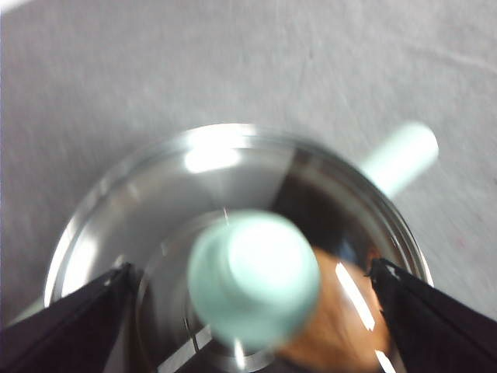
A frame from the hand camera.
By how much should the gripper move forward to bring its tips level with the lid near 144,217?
5.2 centimetres forward.

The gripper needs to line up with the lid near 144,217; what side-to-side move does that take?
For the lid near 144,217: 5.5 centimetres left.

